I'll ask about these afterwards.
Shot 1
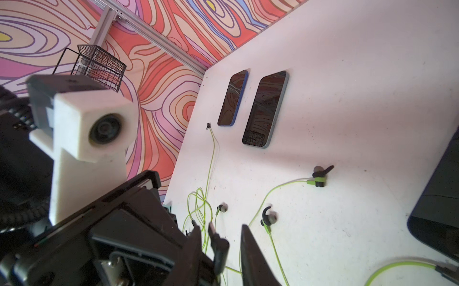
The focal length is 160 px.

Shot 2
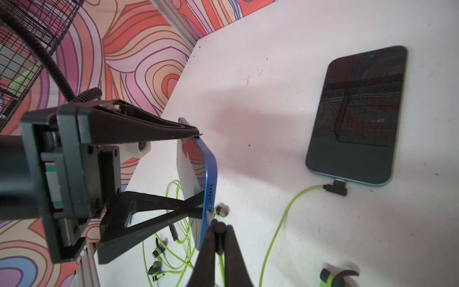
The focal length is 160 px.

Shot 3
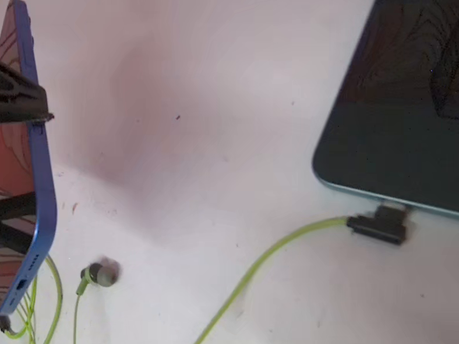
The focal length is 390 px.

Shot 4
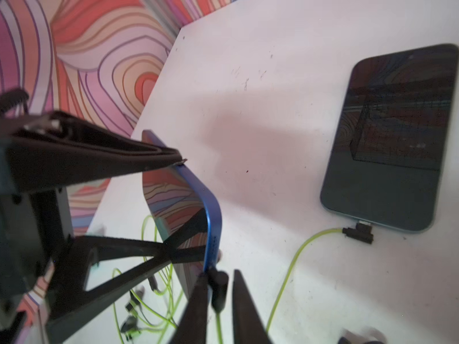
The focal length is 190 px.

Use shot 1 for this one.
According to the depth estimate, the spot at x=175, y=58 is 27.5 in from the camera.
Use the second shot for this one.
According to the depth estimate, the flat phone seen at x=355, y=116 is 7.1 in from the camera.
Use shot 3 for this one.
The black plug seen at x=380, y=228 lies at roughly 7.2 in from the camera.
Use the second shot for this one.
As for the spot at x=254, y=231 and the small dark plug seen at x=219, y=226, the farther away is the spot at x=254, y=231.
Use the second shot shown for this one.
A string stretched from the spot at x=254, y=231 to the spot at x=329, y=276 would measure 3.2 in.
